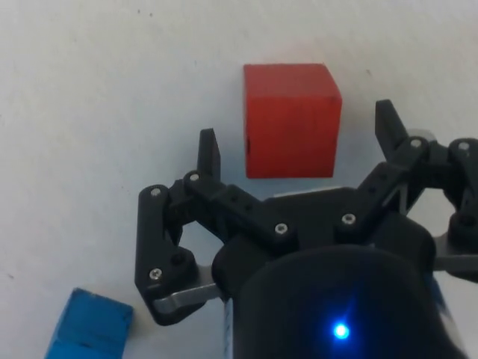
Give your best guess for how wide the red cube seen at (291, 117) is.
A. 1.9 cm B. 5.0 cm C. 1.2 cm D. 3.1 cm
B.
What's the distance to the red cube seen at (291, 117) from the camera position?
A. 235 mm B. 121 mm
A.
